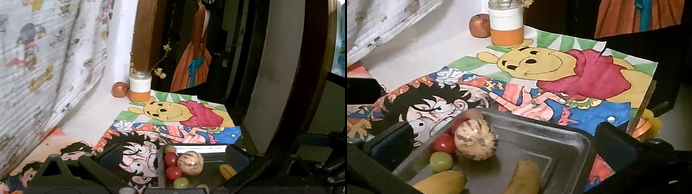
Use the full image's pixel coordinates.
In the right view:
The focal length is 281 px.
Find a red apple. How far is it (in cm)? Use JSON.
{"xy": [480, 25], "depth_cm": 71.7}
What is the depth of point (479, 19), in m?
0.719
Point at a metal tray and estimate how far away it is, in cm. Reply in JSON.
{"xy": [570, 142], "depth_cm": 35.8}
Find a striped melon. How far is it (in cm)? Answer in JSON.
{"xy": [476, 140], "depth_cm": 32.4}
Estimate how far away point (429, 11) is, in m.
0.624
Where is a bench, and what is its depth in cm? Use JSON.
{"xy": [411, 61], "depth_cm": 60.6}
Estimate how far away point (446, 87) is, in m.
0.508
